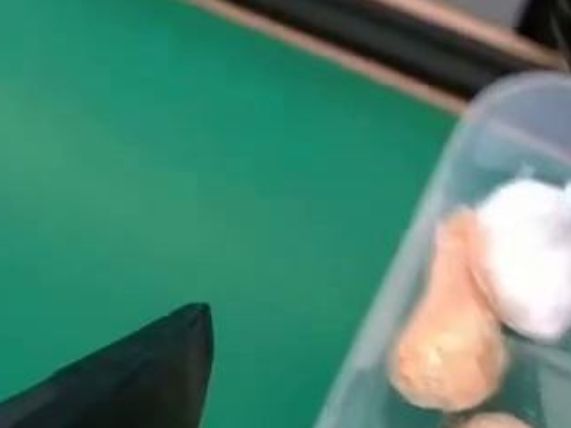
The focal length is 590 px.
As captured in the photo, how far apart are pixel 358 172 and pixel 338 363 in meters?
0.08

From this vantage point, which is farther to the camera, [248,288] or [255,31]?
[255,31]

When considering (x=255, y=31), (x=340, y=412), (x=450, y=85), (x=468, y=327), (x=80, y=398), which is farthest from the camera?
(x=255, y=31)

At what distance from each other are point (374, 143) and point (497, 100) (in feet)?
0.31

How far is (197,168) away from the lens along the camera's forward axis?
269 mm

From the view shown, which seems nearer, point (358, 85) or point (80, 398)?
point (80, 398)

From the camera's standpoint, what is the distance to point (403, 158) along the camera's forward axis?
251mm

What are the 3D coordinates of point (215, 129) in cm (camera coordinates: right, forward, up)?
(-3.1, 27.2, 3.9)

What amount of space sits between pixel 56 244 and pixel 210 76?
104 mm

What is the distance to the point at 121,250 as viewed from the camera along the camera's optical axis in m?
0.27

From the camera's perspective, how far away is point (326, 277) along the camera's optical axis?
0.24 m

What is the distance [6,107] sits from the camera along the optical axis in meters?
0.30

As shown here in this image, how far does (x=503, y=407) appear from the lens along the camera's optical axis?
21.7cm

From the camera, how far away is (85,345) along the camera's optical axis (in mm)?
259

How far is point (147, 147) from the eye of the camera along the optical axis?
0.28m

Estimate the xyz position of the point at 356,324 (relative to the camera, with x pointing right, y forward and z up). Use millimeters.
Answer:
(30, 238, -46)

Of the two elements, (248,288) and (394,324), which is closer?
(394,324)

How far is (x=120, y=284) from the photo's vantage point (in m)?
0.26

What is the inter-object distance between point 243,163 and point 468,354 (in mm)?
133

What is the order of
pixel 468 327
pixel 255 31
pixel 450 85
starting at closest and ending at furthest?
pixel 468 327 < pixel 450 85 < pixel 255 31

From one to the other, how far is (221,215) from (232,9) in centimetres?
10.1

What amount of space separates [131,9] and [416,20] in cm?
14.1

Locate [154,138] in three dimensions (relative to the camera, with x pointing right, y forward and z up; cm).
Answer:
(-6.0, 27.7, 3.5)
